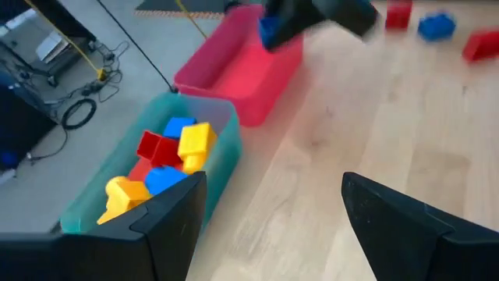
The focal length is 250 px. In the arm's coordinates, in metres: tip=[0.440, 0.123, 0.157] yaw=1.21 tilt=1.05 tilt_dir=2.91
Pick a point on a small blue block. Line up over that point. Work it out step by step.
Small blue block: pixel (164, 176)
Going straight down, the gripper lands at: (301, 271)
Error right in the picture: about -0.118 m
Error up in the picture: about 0.075 m
Picture right, in the arm's axes = (cos(yaw), sin(yaw)) = (cos(1.21), sin(1.21)) = (0.353, 0.936)
Picture up, in the arm's axes = (-sin(yaw), cos(yaw)) = (-0.936, 0.353)
Move = error right * picture right + error up * picture up = -0.118 * (0.353, 0.936) + 0.075 * (-0.936, 0.353) = (-0.112, -0.084) m
New position = tip + move = (0.440, 0.123) + (-0.112, -0.084) = (0.328, 0.039) m
Distance to move = sqrt((-0.112)^2 + (-0.084)^2) = 0.140 m
Lined up already (within 0.02 m)? 0.140 >= 0.02, so no
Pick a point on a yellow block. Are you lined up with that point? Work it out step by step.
Yellow block: pixel (127, 192)
Going straight down, the gripper lands at: (301, 271)
Error right in the picture: about -0.156 m
Error up in the picture: about 0.063 m
Picture right, in the arm's axes = (cos(yaw), sin(yaw)) = (cos(1.21), sin(1.21)) = (0.353, 0.936)
Picture up, in the arm's axes = (-sin(yaw), cos(yaw)) = (-0.936, 0.353)
Move = error right * picture right + error up * picture up = -0.156 * (0.353, 0.936) + 0.063 * (-0.936, 0.353) = (-0.114, -0.124) m
New position = tip + move = (0.440, 0.123) + (-0.114, -0.124) = (0.326, -0.001) m
Distance to move = sqrt((-0.114)^2 + (-0.124)^2) = 0.168 m
Lined up (within 0.02 m)? 0.168 >= 0.02, so no
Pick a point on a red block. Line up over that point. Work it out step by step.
Red block: pixel (482, 45)
Going straight down, the gripper lands at: (301, 271)
Error right in the picture: about 0.240 m
Error up in the picture: about 0.219 m
Picture right, in the arm's axes = (cos(yaw), sin(yaw)) = (cos(1.21), sin(1.21)) = (0.353, 0.936)
Picture up, in the arm's axes = (-sin(yaw), cos(yaw)) = (-0.936, 0.353)
Move = error right * picture right + error up * picture up = 0.240 * (0.353, 0.936) + 0.219 * (-0.936, 0.353) = (-0.120, 0.302) m
New position = tip + move = (0.440, 0.123) + (-0.120, 0.302) = (0.320, 0.425) m
Distance to move = sqrt((-0.120)^2 + 0.302^2) = 0.325 m
Lined up already (within 0.02 m)? 0.325 >= 0.02, so no
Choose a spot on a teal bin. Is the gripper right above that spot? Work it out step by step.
Teal bin: pixel (212, 110)
Going straight down, the gripper lands at: (301, 271)
Error right in the picture: about -0.082 m
Error up in the picture: about 0.170 m
Picture right, in the arm's axes = (cos(yaw), sin(yaw)) = (cos(1.21), sin(1.21)) = (0.353, 0.936)
Picture up, in the arm's axes = (-sin(yaw), cos(yaw)) = (-0.936, 0.353)
Move = error right * picture right + error up * picture up = -0.082 * (0.353, 0.936) + 0.170 * (-0.936, 0.353) = (-0.188, -0.017) m
New position = tip + move = (0.440, 0.123) + (-0.188, -0.017) = (0.252, 0.106) m
Distance to move = sqrt((-0.188)^2 + (-0.017)^2) = 0.189 m
Lined up (within 0.02 m)? 0.189 >= 0.02, so no
